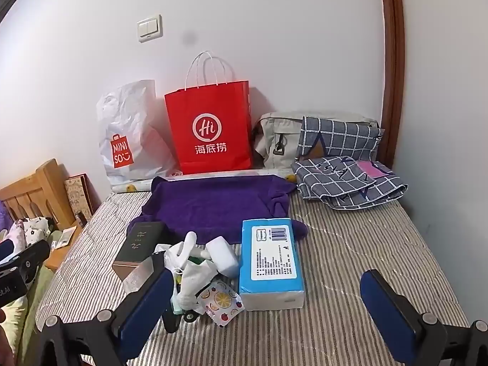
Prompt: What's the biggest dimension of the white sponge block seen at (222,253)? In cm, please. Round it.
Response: 7 cm

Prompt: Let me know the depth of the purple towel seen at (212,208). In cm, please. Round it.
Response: 52 cm

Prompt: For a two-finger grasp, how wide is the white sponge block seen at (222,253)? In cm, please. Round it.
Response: 3 cm

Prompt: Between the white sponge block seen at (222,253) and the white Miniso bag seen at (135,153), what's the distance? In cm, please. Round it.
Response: 46 cm

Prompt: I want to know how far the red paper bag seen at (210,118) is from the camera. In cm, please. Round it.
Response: 56 cm

